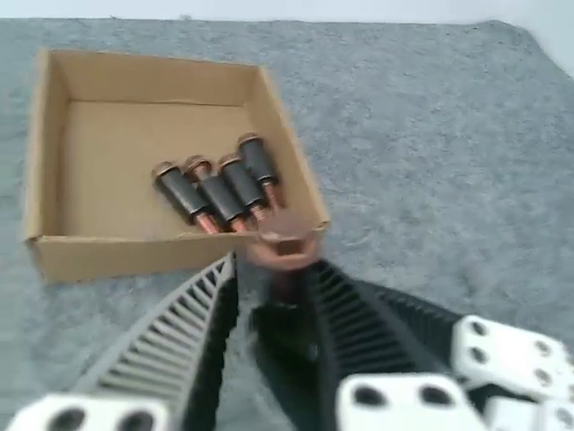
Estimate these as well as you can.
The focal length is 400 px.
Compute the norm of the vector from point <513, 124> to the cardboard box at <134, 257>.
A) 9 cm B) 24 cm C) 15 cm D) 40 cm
D)
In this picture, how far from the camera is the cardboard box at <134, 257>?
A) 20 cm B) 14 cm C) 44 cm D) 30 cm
A)
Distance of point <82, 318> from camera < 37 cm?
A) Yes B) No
A)
